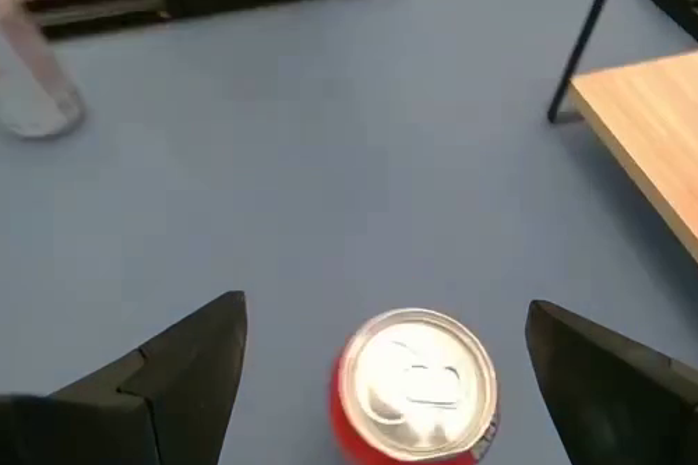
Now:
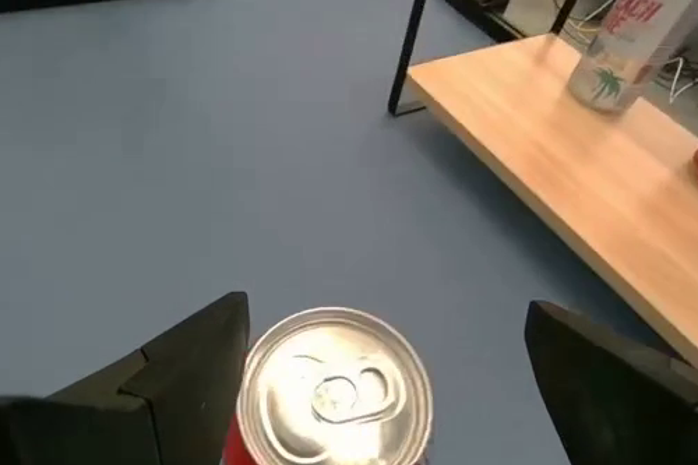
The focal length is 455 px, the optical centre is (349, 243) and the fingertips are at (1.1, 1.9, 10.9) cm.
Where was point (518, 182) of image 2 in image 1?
[672, 211]
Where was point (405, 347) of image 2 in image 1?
[479, 348]
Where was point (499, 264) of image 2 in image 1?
[631, 290]
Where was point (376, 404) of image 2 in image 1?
[448, 395]
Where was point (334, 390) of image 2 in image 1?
[416, 375]
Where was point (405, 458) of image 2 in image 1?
[461, 442]
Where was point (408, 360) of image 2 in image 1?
[482, 365]
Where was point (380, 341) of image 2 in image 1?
[462, 344]
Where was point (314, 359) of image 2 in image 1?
[406, 347]
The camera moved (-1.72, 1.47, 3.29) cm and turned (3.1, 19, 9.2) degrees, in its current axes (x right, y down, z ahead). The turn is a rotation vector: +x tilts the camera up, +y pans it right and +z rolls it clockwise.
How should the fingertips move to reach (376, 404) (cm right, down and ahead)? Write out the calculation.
Match in image 1: (448, 395)
Lens distortion: small
With the camera's turn undone = (448, 395) rotated by (-3.1, -19, -9.2) degrees = (321, 413)
Shift in x = 321 − 376 = -55 px
Pixels from centre = 321 − 349 = -28 px
Depth = (focal length × move right − pixels from centre × move ahead) / shift = (455 × (-1.72) − (-28) × 3.29) / (-55) = (-782.6 − (-92.12)) / (-55) = -690.48 / (-55) = 12.6 cm
Right of the camera = (x − centre x) × depth / focal length = (376 − 349) × 12.6 / 455 = 0.7 cm
Down from the camera = (y − centre y) × depth / focal length = (404 − 243) × 12.6 / 455 = 4.5 cm
Offset = (right, down, depth) − fingertips = (0.7, 4.5, 12.6) − (1.1, 1.9, 10.9) = (-0.4, 2.6, 1.7) cm
Between the fingers? no
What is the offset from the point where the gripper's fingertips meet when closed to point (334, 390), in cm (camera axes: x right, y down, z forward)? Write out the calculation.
Match in image 1: (416, 375)
Lens distortion: small
With the camera's turn undone = (416, 375) rotated by (-3.1, -19, -9.2) degrees = (287, 402)
Shift in x = 287 − 334 = -47 px
Pixels from centre = 287 − 349 = -62 px
Depth = (focal length × move right − pixels from centre × move ahead) / shift = (455 × (-1.72) − (-62) × 3.29) / (-47) = (-782.6 − (-203.98)) / (-47) = -578.62 / (-47) = 12.3 cm
Right of the camera = (x − centre x) × depth / focal length = (334 − 349) × 12.3 / 455 = -0.4 cm
Down from the camera = (y − centre y) × depth / focal length = (390 − 243) × 12.3 / 455 = 4.0 cm
Offset = (right, down, depth) − fingertips = (-0.4, 4.0, 12.3) − (1.1, 1.9, 10.9) = (-1.5, 2.1, 1.4) cm
Between the fingers? no
